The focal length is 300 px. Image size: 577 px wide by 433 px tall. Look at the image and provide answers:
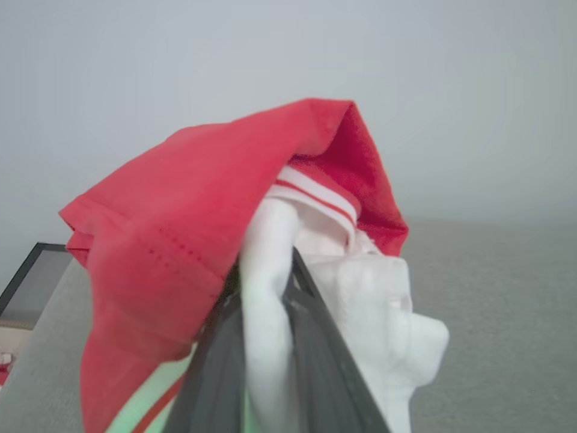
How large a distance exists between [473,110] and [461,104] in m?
0.02

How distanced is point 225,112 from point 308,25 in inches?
6.01

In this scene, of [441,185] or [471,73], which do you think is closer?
[471,73]

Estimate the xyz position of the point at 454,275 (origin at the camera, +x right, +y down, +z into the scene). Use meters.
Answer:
(0.188, 0.068, 0.349)

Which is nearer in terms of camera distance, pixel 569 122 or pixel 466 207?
pixel 569 122

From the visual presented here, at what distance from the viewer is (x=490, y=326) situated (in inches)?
12.13

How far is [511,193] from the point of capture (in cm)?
48.7

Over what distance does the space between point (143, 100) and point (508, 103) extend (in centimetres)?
47.8

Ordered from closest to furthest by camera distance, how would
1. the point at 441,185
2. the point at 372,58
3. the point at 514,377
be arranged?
the point at 514,377 → the point at 372,58 → the point at 441,185

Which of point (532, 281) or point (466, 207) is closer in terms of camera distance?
point (532, 281)

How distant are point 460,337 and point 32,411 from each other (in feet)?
1.25

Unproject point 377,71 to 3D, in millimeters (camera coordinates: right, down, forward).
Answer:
(105, -173, 355)

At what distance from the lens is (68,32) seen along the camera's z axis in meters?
0.33

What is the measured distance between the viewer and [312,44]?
334 millimetres

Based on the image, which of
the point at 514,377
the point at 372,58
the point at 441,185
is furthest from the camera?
the point at 441,185

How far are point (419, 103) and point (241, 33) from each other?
0.773ft

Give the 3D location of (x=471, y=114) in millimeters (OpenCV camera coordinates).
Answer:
(237, -133, 392)

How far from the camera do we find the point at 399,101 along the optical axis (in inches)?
15.04

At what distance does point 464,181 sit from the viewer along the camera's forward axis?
473mm

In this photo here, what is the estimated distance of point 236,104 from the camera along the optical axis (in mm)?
392

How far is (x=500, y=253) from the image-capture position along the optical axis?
0.39 meters

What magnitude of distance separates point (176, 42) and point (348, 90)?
21.7 cm

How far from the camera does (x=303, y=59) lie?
34.7cm
